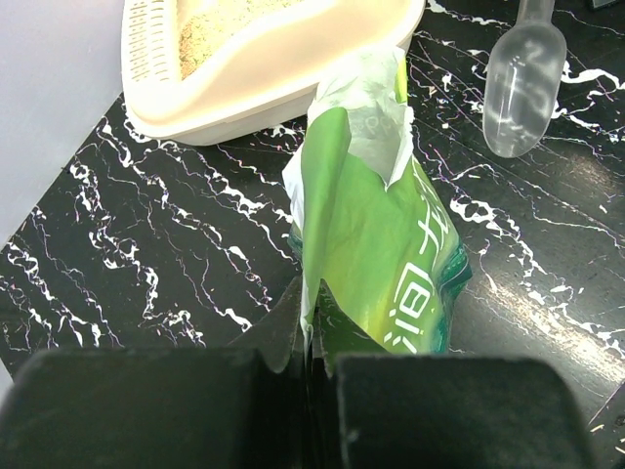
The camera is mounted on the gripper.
1. The spot at pixel (396, 178) — depth? Round it. Tell me briefly.
7 inches, roughly.
2. The spot at pixel (100, 132) — depth? Round it. Tell me briefly.
23 inches, roughly.
3. The spot at pixel (431, 280) — depth? Round it. Tell me briefly.
8 inches, roughly.
4. The spot at pixel (571, 374) — depth? Round it. Tell me briefly.
13 inches, roughly.
5. The spot at pixel (114, 250) — depth? Round it. Tell me briefly.
20 inches, roughly.
6. The spot at pixel (29, 38) — depth? Round it. Tell me briefly.
18 inches, roughly.
7. What's the distance to the spot at pixel (207, 106) from the camera position? Round it. Tell me briefly.
Estimated at 16 inches.
